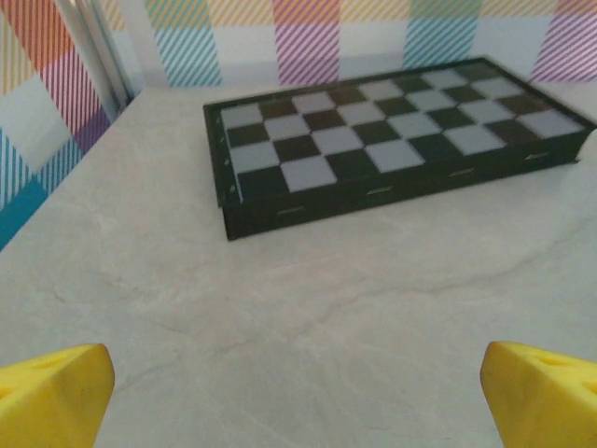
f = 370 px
1. how far away is pixel (488,311) from the camera in this shot
A. 0.164 metres B. 0.623 metres C. 0.256 metres D. 0.399 metres
C
2. Give me the direct distance from pixel (49,190) to pixel (488,311).
A. 0.503 metres B. 0.739 metres C. 1.084 metres
A
3. What's the depth to pixel (30,53)?
A. 0.428 metres B. 0.842 metres C. 1.658 metres
A
4. closer one? pixel (38,253) / pixel (110,44)
A. pixel (38,253) B. pixel (110,44)
A
5. Has pixel (487,107) got more than 0.7 metres of space between it and the camera?
A. No B. Yes
A
6. Nearer to camera: pixel (249,289), or pixel (49,190)?
A. pixel (249,289) B. pixel (49,190)
A
